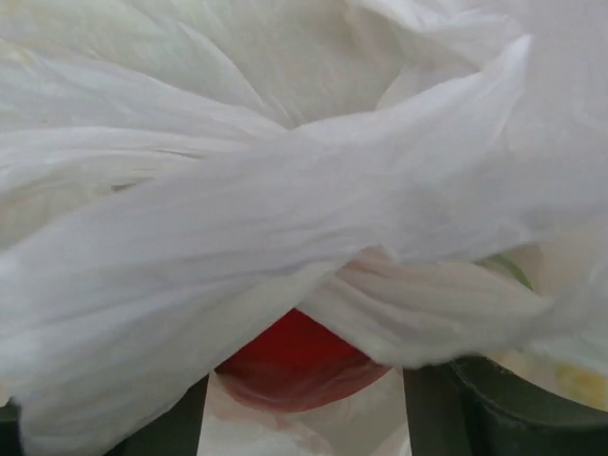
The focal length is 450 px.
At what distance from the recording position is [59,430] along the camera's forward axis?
0.06m

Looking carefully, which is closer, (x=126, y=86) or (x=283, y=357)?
(x=283, y=357)

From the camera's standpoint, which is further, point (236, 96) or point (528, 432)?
point (236, 96)

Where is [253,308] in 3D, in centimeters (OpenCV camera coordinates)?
(-1.3, 2.2, 12.3)

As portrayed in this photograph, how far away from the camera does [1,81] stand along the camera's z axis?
0.18 m

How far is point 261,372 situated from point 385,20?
0.15 m

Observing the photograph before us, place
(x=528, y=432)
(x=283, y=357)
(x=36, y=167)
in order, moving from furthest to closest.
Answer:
1. (x=36, y=167)
2. (x=283, y=357)
3. (x=528, y=432)

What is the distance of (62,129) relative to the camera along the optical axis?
0.617ft

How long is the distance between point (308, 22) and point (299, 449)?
17.6cm

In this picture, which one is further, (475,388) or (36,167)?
(36,167)

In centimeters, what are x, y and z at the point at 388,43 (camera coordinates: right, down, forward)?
(3.7, -8.0, 19.5)

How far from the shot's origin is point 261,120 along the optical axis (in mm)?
194

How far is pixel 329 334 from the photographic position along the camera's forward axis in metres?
0.12

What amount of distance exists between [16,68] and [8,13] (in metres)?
0.02

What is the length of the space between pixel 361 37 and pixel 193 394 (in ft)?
0.51

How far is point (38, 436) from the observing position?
0.06 m

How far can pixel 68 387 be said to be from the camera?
79 mm

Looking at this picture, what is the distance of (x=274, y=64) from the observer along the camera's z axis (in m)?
0.19

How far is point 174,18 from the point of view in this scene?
7.33 inches

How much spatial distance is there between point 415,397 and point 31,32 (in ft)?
0.64

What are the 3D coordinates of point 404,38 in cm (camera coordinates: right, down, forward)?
(4.4, -8.2, 19.4)

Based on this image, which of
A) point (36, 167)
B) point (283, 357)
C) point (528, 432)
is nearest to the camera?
point (528, 432)

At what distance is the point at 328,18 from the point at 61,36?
10.7cm
